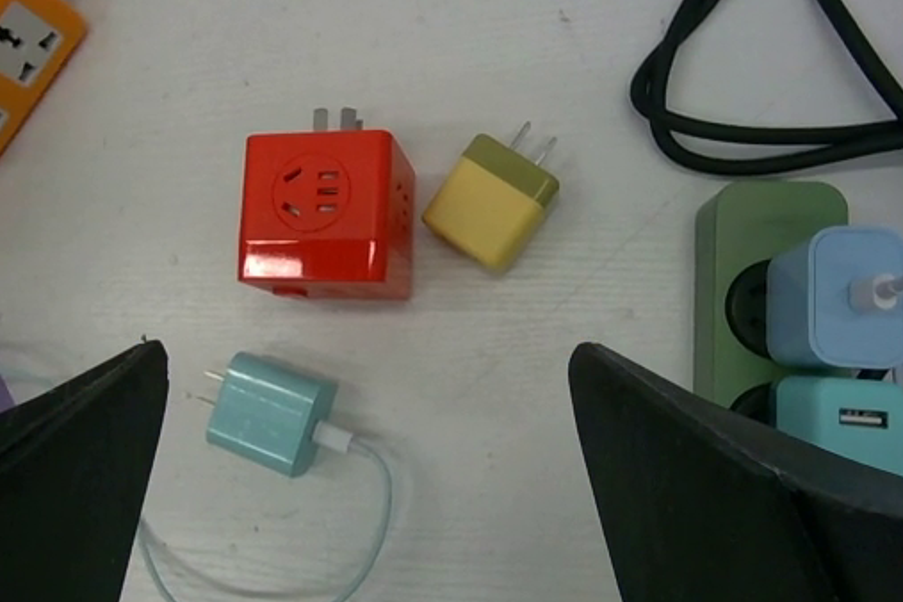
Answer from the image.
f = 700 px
Reading across the image the way English is read, which one comes later, the green power strip or the teal USB plug @ (271, 408)? the green power strip
If this photo were mirrored side-to-side, on which side of centre would the teal USB plug @ (271, 408) be: right or left? right
Would a person facing the camera see the green power strip to the right of the red cube socket? no
If the yellow plug @ (488, 207) were moved to the other side of the red cube socket, which way would it travel in the picture, left or right? left
